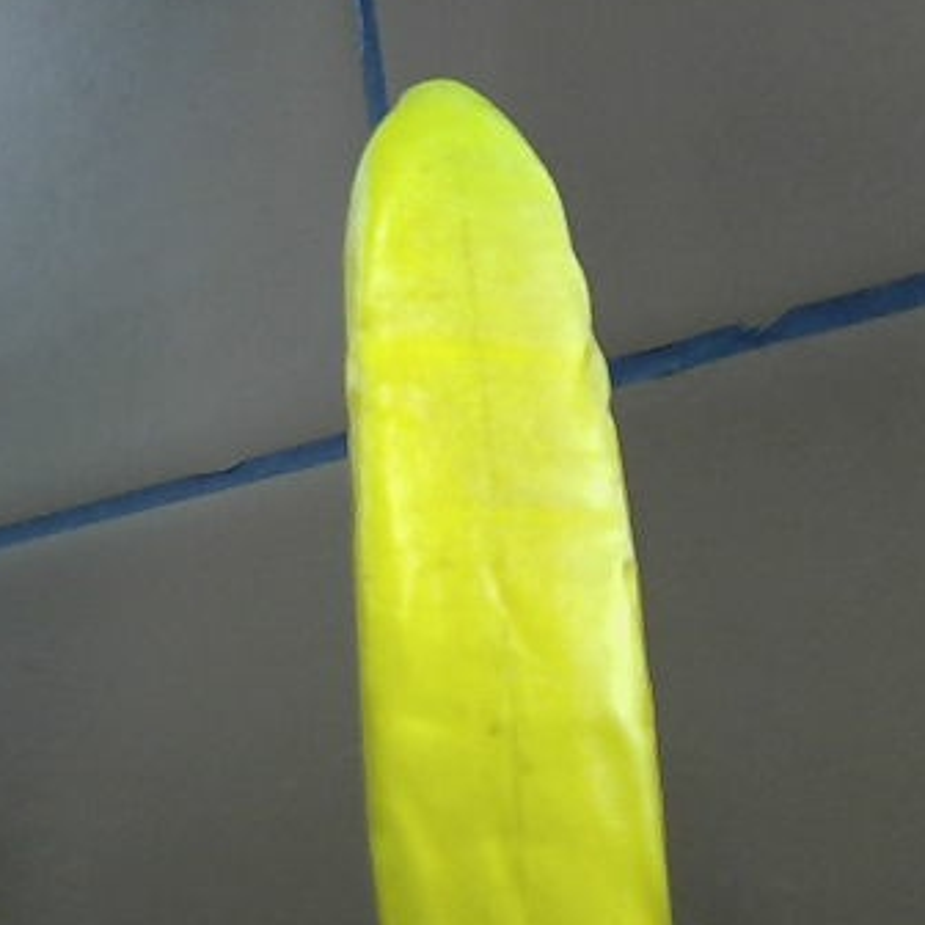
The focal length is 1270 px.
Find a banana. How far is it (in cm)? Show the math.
Position in the image: (513, 807)
Endpoints: (358, 586), (635, 564)
Size in pixels = sqrt((635 - 358)^2 + (586 - 564)^2) = 278 px
Physical size ≈ 2.9 cm
Depth = focal length * physical size / size in pixels = 1270 * 2.9 / 278 = 13.2 cm
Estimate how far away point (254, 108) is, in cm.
54.4
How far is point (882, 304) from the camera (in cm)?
38.2
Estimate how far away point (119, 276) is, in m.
0.573
